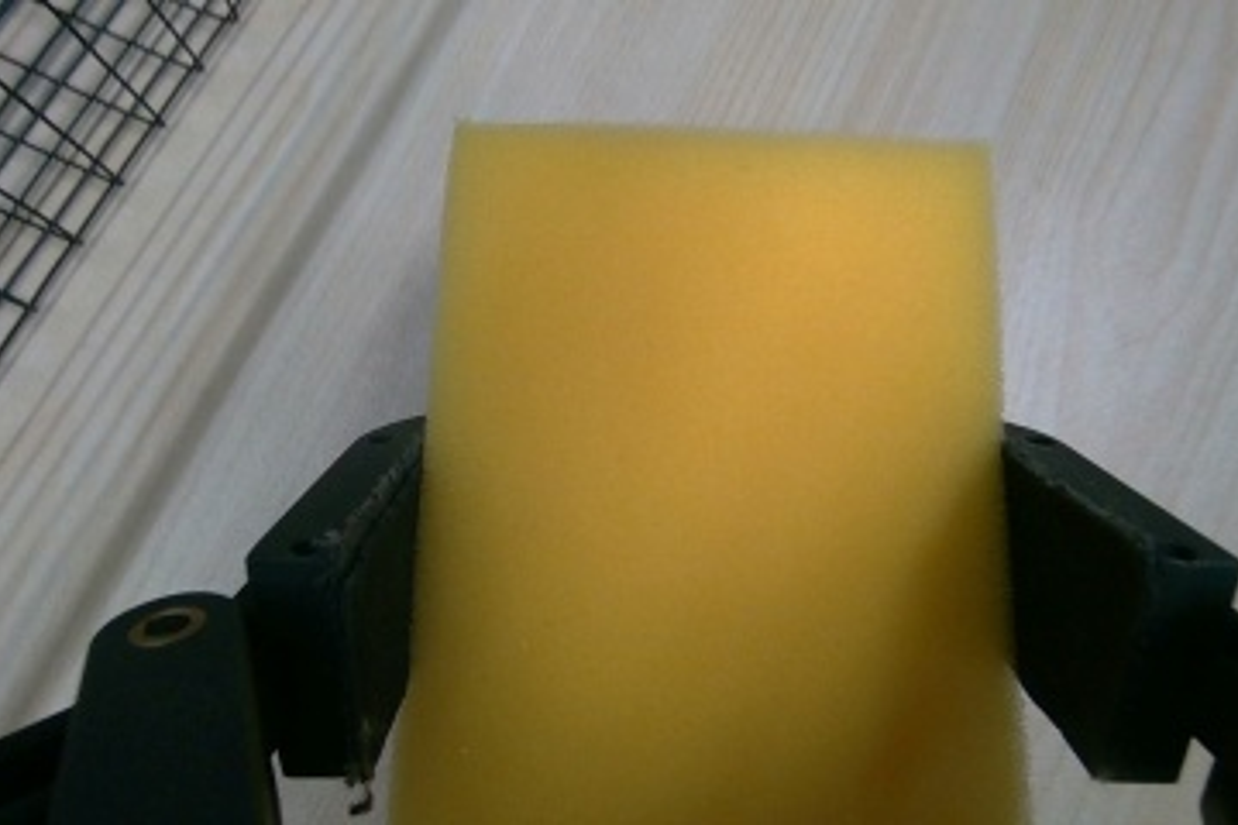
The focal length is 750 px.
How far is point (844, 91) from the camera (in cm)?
14.7
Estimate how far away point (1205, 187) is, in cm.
14.5
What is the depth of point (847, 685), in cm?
7.9
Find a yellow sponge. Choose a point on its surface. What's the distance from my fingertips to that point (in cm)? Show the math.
Where the fingertips would meet: pixel (696, 462), depth ≈ 11.4 cm
Yellow sponge: pixel (710, 610), depth ≈ 8.0 cm
Forward = object depth - fingertip depth = 8.0 - 11.4 = -3.4 cm
Right of the fingertips ≈ -0.1 cm
Down from the fingertips ≈ 1.4 cm
Distance = sqrt(forward^2 + right^2 + down^2) = sqrt((-3.4)^2 + (-0.1)^2 + 1.4^2) = 3.7 cm
